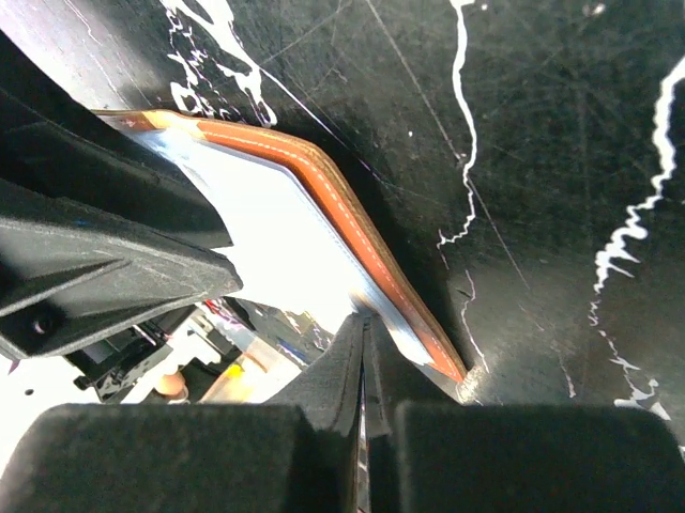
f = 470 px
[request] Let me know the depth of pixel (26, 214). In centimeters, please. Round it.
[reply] Around 13 centimeters
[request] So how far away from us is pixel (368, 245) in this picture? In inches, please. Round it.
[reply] Around 4 inches
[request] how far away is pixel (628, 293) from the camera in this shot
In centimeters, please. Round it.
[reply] Around 7 centimeters
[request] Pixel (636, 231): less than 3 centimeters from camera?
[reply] No
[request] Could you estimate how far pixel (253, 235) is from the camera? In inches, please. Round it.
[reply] Around 6 inches
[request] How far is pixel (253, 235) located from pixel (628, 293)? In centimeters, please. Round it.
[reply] Around 11 centimeters
